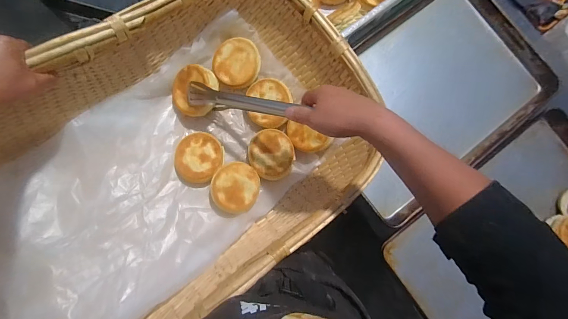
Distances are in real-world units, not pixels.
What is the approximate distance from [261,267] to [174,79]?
1.359 feet

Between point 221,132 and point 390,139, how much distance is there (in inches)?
16.30

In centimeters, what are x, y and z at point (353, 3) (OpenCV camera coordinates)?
(16.3, -36.7, 72.0)

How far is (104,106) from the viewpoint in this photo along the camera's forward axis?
1.914ft

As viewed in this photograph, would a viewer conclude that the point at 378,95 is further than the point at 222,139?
No

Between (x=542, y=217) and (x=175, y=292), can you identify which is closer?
(x=175, y=292)

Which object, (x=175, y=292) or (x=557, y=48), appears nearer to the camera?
(x=175, y=292)

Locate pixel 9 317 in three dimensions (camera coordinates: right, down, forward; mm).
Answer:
(-418, 241, 452)

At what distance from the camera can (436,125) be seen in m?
0.822

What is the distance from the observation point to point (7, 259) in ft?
1.556

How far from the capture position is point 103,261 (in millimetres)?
547

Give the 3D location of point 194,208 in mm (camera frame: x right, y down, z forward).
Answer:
(-187, 101, 630)

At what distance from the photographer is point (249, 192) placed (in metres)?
0.623

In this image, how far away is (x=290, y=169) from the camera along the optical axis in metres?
0.645

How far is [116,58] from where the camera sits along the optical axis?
0.523 m

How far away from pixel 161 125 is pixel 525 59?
0.949 metres

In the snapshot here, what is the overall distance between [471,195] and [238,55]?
1.583 ft

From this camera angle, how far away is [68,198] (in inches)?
21.40

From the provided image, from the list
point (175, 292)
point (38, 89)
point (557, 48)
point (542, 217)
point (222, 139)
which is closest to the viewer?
point (38, 89)

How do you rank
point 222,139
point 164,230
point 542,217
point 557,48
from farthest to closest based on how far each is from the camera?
point 557,48
point 542,217
point 222,139
point 164,230

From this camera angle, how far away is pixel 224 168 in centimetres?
62.3

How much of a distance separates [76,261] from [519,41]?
1.154 meters

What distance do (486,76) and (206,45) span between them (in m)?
0.735
